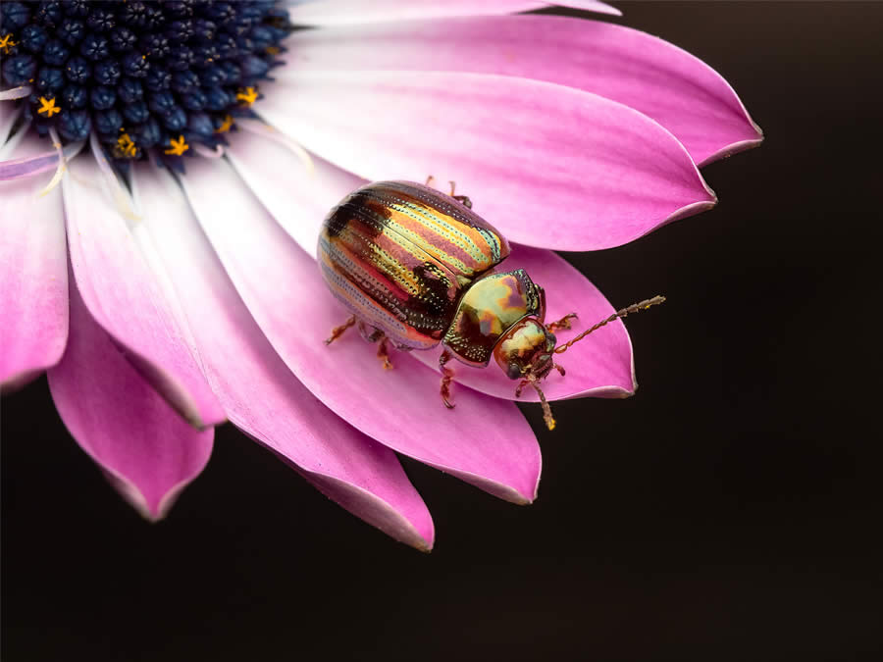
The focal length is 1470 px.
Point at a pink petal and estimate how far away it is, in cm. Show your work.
Pixel: (558, 63)
Edge pixels: (291, 35), (743, 106)
Apparent span = √((743 − 291)² + (106 − 35)²) = 458 px
True span ≈ 1.4 cm
Distance = focal length × true span / apparent span = 1470 × 1.4 / 458 = 4.5 cm
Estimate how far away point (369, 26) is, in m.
0.048
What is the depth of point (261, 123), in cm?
4.7
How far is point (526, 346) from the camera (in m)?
0.039
